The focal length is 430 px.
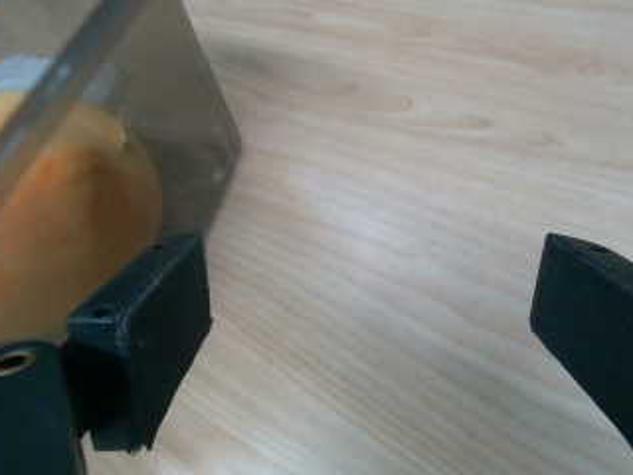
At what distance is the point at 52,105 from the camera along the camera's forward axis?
13.6cm

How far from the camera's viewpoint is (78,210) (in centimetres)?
17.2

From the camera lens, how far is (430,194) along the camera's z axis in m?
0.232

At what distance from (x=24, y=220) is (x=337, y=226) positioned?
0.142 meters

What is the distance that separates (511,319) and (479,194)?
6.8cm

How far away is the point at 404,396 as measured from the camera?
188mm

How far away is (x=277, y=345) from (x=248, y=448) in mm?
48

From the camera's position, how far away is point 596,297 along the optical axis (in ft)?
0.256

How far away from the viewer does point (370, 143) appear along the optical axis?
26.0cm

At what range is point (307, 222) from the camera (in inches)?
9.62

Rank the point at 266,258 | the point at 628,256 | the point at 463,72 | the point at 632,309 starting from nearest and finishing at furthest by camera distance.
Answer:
1. the point at 632,309
2. the point at 628,256
3. the point at 266,258
4. the point at 463,72

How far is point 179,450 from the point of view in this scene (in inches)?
7.98

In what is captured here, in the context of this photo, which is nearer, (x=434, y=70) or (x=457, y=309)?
(x=457, y=309)

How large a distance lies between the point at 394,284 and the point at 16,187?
158mm

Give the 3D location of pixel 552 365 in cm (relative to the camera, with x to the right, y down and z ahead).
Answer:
(10.0, 5.4, 17.8)

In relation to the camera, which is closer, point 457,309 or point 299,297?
point 457,309

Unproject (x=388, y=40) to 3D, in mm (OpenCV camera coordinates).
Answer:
(51, -138, 299)
